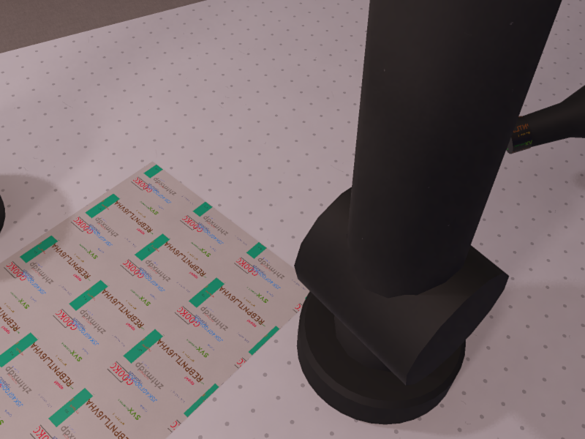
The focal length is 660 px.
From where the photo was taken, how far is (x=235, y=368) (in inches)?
19.45

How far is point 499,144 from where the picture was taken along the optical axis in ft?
0.949

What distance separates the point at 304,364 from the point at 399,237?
17.8 cm

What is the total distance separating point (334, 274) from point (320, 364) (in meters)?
0.086

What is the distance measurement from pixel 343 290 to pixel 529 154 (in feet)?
1.125

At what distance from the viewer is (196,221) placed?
0.581 meters

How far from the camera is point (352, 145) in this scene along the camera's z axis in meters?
0.652

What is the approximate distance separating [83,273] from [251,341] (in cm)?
15.2

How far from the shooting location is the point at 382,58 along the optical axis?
264 mm

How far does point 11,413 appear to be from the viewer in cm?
46.3

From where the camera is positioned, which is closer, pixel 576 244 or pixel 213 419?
pixel 213 419

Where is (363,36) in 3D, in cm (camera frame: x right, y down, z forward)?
(8.4, -21.4, 76.9)

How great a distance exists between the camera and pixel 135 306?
0.523 metres

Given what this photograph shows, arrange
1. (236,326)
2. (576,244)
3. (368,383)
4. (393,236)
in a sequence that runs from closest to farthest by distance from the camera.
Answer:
(393,236) < (368,383) < (236,326) < (576,244)

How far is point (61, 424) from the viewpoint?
46.0 cm

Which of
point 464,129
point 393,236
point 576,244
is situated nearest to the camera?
point 464,129

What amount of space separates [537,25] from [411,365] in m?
0.216

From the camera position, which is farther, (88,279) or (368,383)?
(88,279)

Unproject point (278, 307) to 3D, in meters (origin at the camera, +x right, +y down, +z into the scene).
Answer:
(-0.011, 0.071, 0.530)

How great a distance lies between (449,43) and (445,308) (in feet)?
0.591

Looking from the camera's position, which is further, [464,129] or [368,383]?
[368,383]

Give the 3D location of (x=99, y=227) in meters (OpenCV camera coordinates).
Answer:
(-0.168, 0.007, 0.571)

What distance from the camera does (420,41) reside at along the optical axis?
0.792 feet
